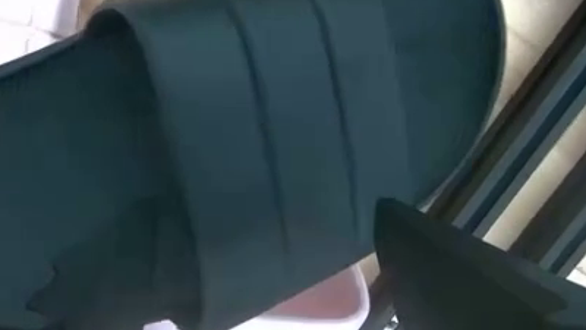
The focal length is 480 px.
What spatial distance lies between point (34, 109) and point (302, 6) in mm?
85

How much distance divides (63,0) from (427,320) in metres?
0.147

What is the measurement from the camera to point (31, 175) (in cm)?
13.4

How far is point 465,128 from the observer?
19.2cm

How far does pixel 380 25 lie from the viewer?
0.489ft

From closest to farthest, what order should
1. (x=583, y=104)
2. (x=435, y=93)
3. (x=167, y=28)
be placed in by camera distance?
(x=167, y=28)
(x=435, y=93)
(x=583, y=104)

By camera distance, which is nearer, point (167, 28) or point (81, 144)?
point (167, 28)

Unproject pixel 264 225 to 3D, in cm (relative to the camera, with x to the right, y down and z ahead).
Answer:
(-0.9, 1.7, 14.0)

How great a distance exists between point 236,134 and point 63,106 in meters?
0.054

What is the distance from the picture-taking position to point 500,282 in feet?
0.238

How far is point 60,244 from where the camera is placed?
140mm

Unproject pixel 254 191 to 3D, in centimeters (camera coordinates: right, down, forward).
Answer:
(-1.1, 0.7, 13.5)

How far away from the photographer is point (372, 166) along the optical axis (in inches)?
6.07

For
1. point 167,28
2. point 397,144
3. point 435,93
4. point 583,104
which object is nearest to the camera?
point 167,28

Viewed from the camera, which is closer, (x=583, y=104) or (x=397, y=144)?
(x=397, y=144)

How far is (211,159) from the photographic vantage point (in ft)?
0.415

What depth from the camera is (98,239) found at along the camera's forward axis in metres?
0.078

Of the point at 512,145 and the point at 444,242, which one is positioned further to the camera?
the point at 512,145

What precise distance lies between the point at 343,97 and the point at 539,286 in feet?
0.271

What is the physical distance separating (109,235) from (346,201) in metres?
0.087

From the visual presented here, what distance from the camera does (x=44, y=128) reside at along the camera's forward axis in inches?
5.26

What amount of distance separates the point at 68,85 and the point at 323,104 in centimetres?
7.6

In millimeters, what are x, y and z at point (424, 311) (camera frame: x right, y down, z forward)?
(23, 26, 91)
